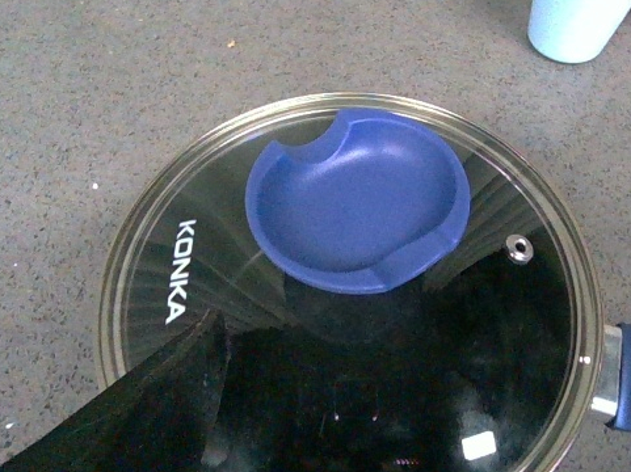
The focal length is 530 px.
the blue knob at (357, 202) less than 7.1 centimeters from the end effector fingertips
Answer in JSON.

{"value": true}

